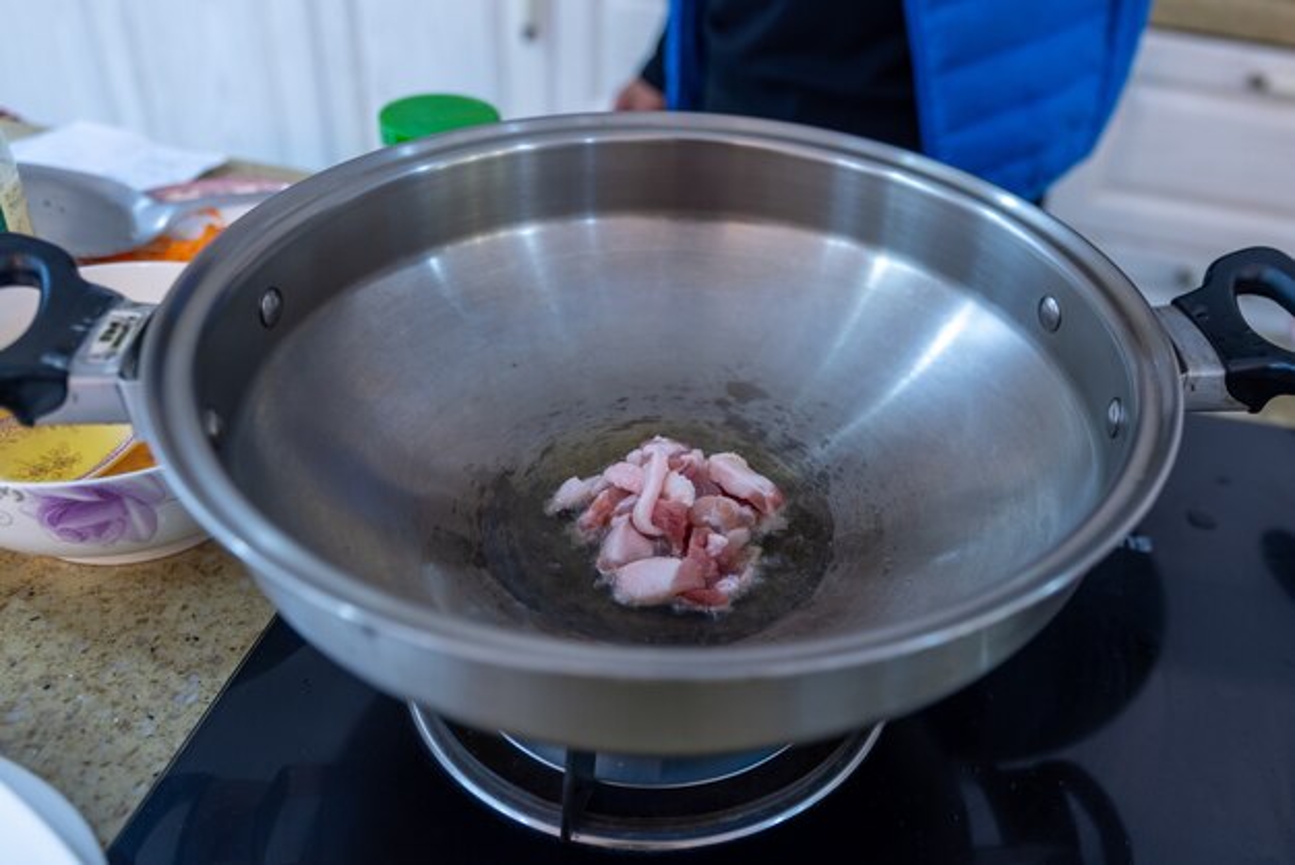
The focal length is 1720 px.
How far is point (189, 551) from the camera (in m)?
0.84
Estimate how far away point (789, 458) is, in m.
0.85
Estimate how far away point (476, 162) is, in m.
0.85
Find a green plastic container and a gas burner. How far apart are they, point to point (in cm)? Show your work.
Green plastic container: at (431, 116), depth ~ 105.1 cm
Gas burner: at (642, 785), depth ~ 74.3 cm
Difference in the image plane ~ 36.8 cm
Depth difference = 105.1 - 74.3 = 30.8 cm
Straight-line distance = sqrt(difference in the image plane**2 + depth difference**2) = sqrt(36.8**2 + 30.8**2) = 48.0 cm
